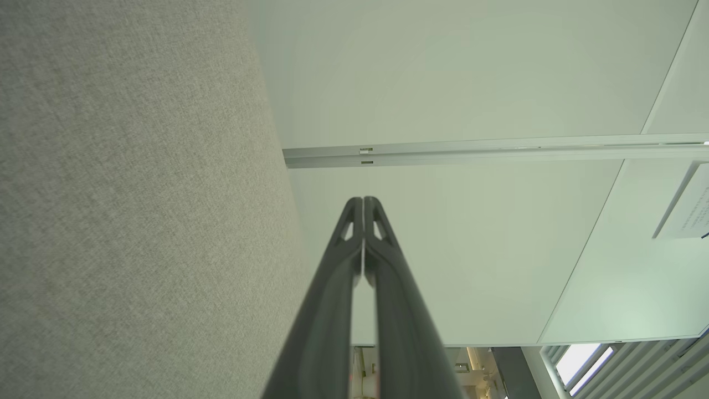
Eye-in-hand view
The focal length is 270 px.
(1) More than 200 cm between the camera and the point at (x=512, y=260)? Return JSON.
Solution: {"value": false}
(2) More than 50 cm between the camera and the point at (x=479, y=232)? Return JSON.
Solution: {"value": true}
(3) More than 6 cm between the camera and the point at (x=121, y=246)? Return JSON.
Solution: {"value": true}
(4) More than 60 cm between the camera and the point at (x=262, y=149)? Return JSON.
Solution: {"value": false}
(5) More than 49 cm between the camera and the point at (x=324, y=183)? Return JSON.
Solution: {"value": true}
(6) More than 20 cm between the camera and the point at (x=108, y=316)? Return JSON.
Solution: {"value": false}
